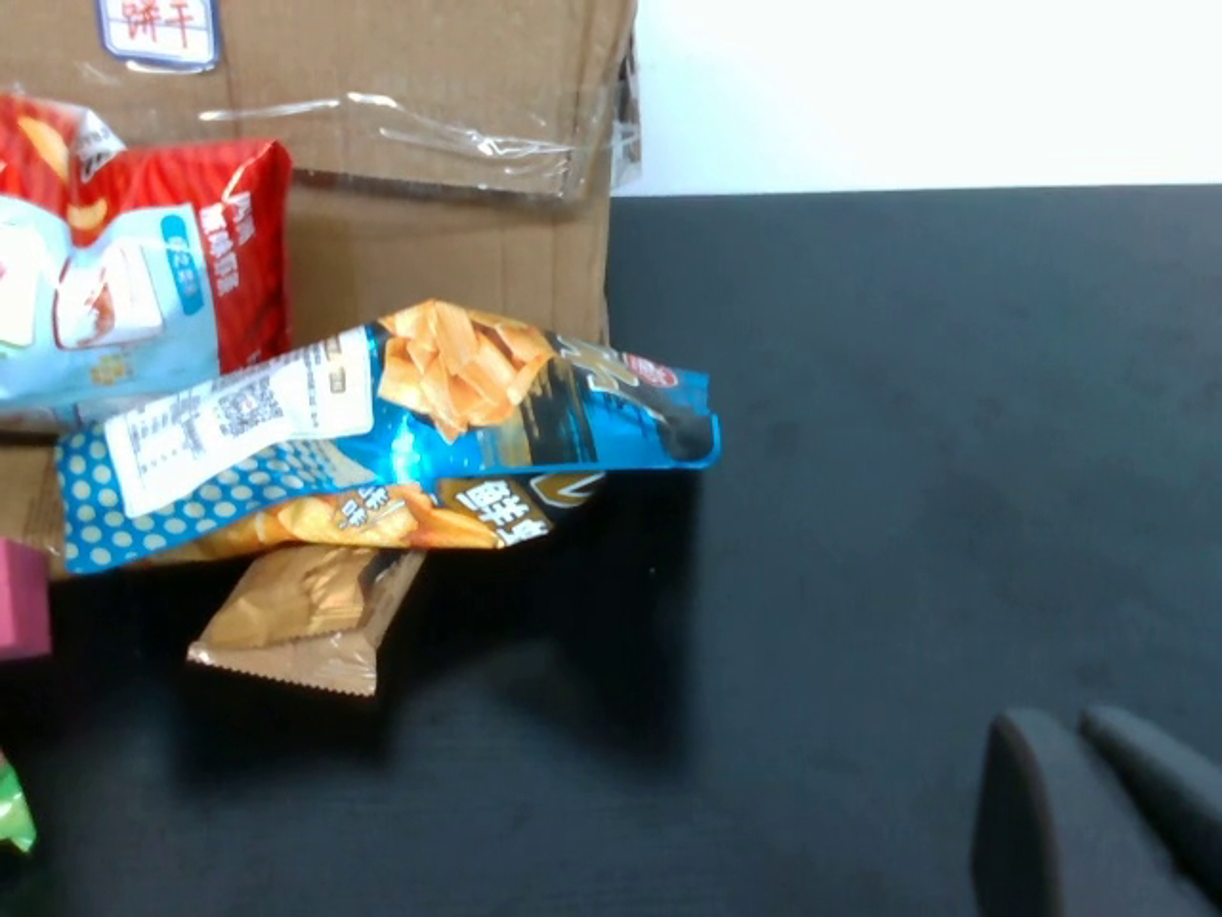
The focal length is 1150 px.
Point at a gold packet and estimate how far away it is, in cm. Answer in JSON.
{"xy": [312, 610], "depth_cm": 36.2}
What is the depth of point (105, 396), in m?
0.373
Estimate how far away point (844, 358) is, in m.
0.493
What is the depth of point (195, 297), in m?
0.360
